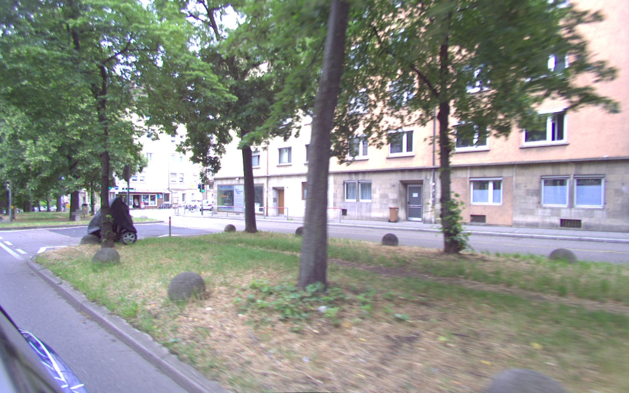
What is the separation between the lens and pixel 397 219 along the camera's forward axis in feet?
63.7

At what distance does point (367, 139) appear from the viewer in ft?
26.8

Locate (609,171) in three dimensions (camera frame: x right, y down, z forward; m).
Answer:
(12.15, -0.95, 13.23)

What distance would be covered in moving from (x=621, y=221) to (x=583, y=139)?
3470 millimetres

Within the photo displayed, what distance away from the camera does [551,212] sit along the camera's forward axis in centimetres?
1454

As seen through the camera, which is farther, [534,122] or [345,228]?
[345,228]

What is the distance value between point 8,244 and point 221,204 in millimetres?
21801

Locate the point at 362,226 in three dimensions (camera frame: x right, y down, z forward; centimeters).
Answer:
(289, 168, 1794)

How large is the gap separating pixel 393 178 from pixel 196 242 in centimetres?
1338

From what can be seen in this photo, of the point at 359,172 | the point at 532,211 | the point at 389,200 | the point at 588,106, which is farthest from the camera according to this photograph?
the point at 359,172

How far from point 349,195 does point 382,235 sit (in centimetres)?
903

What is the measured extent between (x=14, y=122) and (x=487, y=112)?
76.9 feet

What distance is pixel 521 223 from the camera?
601 inches

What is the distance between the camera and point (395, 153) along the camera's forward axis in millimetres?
19745

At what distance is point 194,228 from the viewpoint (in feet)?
57.8

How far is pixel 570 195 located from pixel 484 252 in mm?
9698

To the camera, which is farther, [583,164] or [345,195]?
[345,195]

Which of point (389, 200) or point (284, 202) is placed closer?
point (389, 200)

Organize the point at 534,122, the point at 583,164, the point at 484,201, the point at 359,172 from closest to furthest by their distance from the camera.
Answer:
the point at 534,122 < the point at 583,164 < the point at 484,201 < the point at 359,172

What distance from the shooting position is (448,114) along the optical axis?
7.47m

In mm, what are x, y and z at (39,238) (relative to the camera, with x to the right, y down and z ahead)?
(-10894, 1698, 13159)

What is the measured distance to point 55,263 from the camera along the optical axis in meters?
7.12

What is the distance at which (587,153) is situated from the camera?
540 inches
